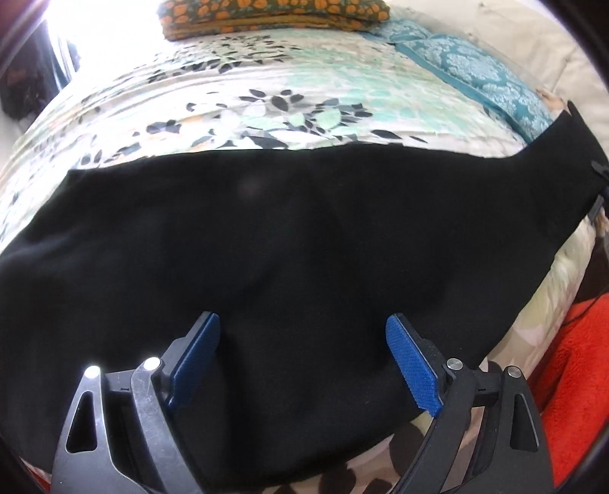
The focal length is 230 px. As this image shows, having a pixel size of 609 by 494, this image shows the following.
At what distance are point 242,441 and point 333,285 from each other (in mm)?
95

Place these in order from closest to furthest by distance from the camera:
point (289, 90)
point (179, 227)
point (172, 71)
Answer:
point (179, 227)
point (289, 90)
point (172, 71)

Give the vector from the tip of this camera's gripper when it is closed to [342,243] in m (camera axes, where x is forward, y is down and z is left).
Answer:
(0.009, -0.040, -0.025)

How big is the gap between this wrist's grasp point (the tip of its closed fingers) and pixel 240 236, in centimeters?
5.6

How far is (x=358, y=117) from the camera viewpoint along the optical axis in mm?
248

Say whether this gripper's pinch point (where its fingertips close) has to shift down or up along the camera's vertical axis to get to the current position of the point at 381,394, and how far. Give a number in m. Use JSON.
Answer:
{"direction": "down", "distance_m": 0.037}

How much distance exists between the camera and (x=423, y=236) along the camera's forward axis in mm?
147

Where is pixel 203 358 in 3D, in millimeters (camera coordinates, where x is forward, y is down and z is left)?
(86, 45, 42)

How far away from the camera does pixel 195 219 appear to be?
13.6 centimetres

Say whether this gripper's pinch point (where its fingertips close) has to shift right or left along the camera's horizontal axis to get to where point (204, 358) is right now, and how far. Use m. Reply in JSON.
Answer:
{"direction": "left", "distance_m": 0.041}

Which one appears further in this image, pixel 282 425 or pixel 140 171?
pixel 140 171

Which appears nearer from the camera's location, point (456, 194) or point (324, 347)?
point (324, 347)

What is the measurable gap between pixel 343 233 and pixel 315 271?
31 millimetres

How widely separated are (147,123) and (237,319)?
277mm

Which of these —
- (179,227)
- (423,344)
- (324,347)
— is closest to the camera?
(423,344)

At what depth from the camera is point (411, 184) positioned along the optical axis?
0.171 meters

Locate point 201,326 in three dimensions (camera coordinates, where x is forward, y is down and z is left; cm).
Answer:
(9.3, 3.3, 4.4)

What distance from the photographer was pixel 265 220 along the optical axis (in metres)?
0.142

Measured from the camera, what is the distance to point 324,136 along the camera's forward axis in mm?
213

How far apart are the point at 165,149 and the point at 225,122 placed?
72mm

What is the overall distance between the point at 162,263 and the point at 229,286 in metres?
0.045

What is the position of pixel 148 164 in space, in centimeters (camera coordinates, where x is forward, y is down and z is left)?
(14.1, -6.6, 11.6)

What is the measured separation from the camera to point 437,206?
0.163m

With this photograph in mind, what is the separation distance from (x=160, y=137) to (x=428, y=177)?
27.5 centimetres

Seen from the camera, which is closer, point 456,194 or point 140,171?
point 140,171

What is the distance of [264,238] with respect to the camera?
13.6cm

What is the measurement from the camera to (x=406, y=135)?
23.6 cm
